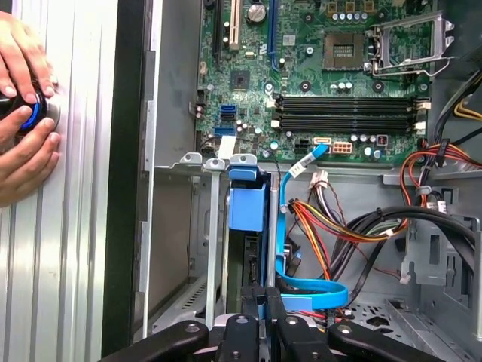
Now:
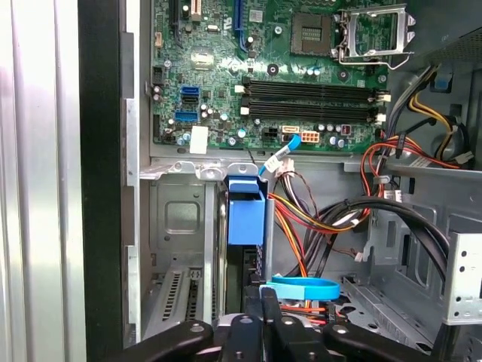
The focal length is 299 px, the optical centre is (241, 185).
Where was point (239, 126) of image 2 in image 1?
[272, 139]
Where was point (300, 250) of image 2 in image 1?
[326, 258]
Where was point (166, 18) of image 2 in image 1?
[210, 50]
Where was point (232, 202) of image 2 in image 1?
[232, 189]
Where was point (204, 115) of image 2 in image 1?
[239, 129]
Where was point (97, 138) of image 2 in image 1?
[123, 131]
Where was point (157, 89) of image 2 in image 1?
[199, 108]
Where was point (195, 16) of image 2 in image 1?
[233, 46]
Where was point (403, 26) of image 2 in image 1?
[440, 32]
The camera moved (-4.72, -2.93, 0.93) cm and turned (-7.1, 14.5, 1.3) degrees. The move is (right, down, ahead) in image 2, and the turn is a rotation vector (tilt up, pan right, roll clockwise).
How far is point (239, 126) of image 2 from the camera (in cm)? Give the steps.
Same point in image 1: (272, 139)
Lens distortion: small
Without the rotation = (272, 139) rotated by (7.1, -14.5, -1.3) degrees = (194, 100)
Shift in x = 194 - 239 = -45 px
Pixels from centre = 194 - 241 = -47 px
Depth = (focal length * move right - pixels from centre * move ahead) / shift = (299 * (-4.72) - (-47) * 0.93) / (-45) = (-1411.28 - (-43.71)) / (-45) = -1367.57 / (-45) = 30.4 cm
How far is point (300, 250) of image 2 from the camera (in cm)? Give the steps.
Same point in image 1: (326, 258)
Lens distortion: small
Without the rotation = (326, 258) rotated by (7.1, -14.5, -1.3) degrees = (248, 217)
Shift in x = 248 - 300 = -52 px
Pixels from centre = 248 - 241 = 7 px
Depth = (focal length * move right - pixels from centre * move ahead) / shift = (299 * (-4.72) - 7 * 0.93) / (-52) = (-1411.28 - 6.51) / (-52) = -1417.79 / (-52) = 27.3 cm
